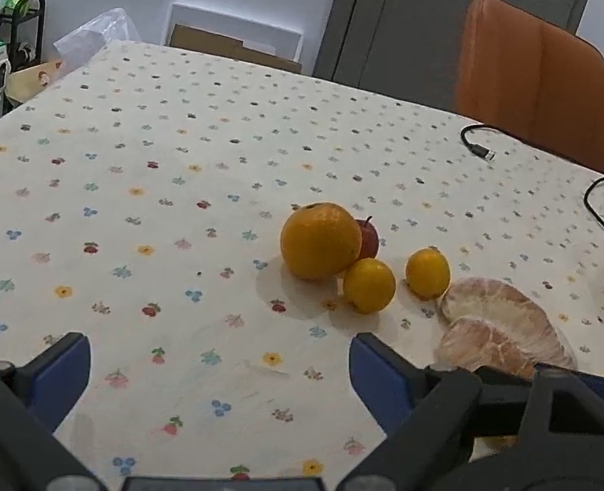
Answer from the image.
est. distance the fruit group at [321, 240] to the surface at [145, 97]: 8.7 in.
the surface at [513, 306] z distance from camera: 9.9 in.
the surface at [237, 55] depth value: 62.8 in.
